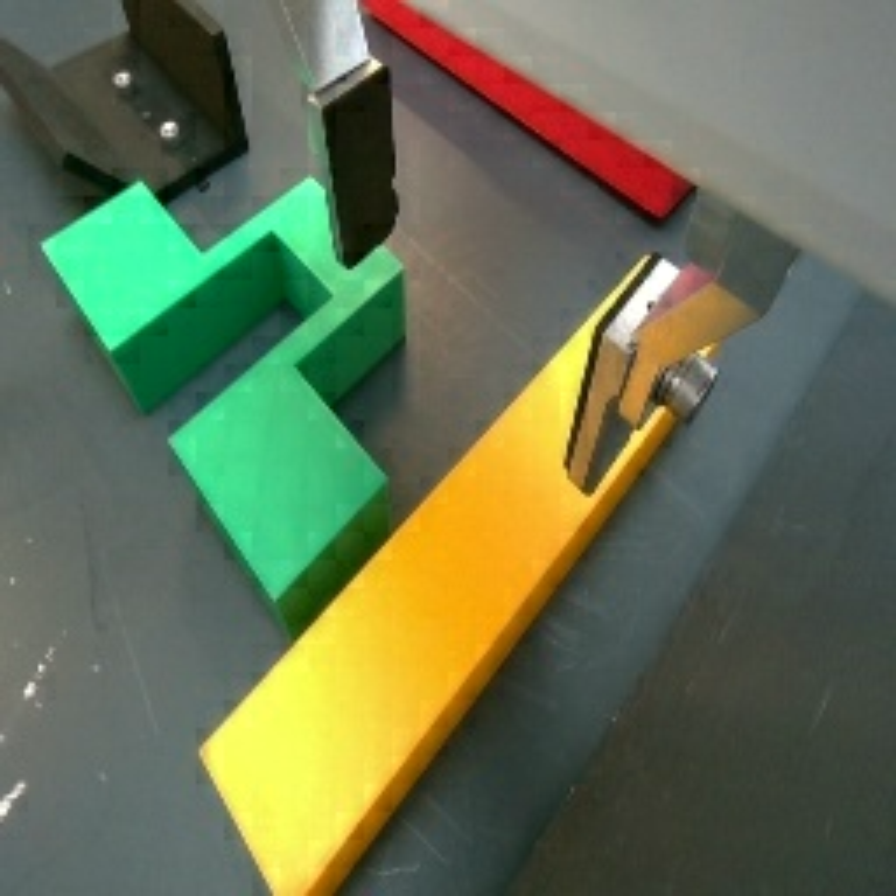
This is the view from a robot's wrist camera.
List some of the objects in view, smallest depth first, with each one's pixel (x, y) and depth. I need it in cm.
1. yellow rectangular block: [320, 757], 13.5 cm
2. green plastic block: [288, 488], 17.4 cm
3. red flat bar: [642, 180], 27.0 cm
4. black metal bracket: [159, 106], 30.2 cm

